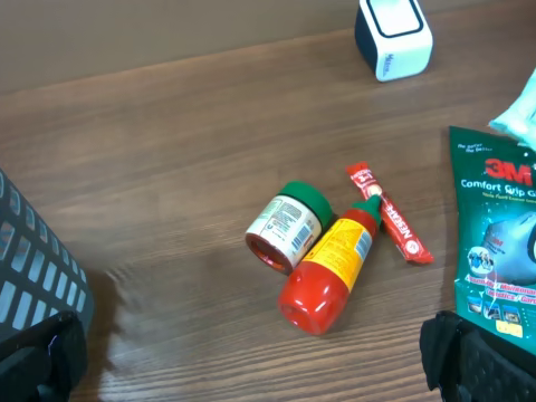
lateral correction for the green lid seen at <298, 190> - right
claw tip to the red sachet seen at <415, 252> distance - 356 mm
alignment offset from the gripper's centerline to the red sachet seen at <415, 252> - right: 176 mm, then down: 156 mm
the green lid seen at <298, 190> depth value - 395 mm
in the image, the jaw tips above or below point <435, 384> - above
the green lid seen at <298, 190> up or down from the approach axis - down
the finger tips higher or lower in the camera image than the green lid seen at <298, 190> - lower
